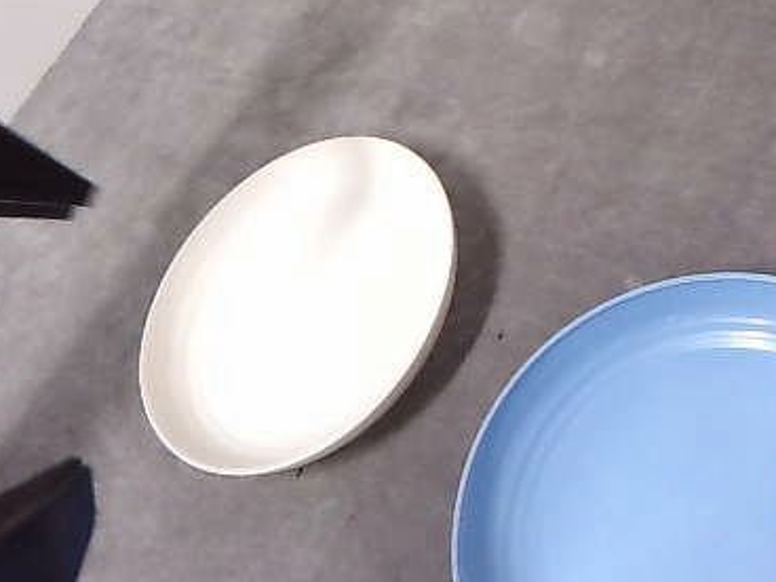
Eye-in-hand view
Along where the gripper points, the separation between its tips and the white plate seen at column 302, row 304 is 37.8 cm.
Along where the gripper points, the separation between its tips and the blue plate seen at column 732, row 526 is 19.2 cm.
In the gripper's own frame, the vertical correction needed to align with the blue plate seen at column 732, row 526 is 15.0 cm down.
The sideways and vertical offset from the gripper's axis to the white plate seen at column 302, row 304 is 7.8 cm to the left and 14.3 cm down.
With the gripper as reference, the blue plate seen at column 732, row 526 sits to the right.
